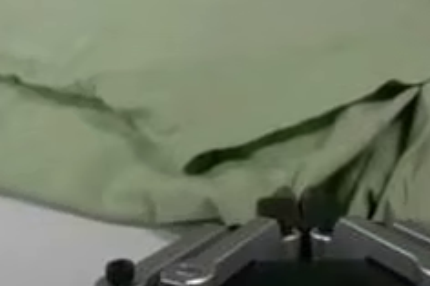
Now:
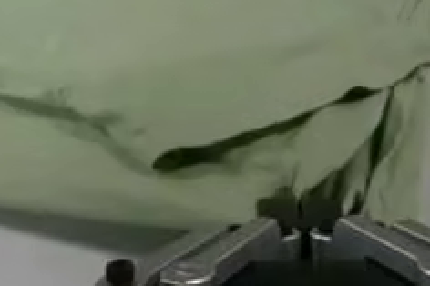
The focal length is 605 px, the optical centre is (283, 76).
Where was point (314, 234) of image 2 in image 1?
on the gripper
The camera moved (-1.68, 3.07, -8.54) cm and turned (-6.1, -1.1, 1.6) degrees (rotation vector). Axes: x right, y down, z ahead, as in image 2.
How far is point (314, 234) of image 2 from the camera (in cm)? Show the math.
In image 1: it moves with the camera, so can't triangulate
Depth ≈ 22.1 cm
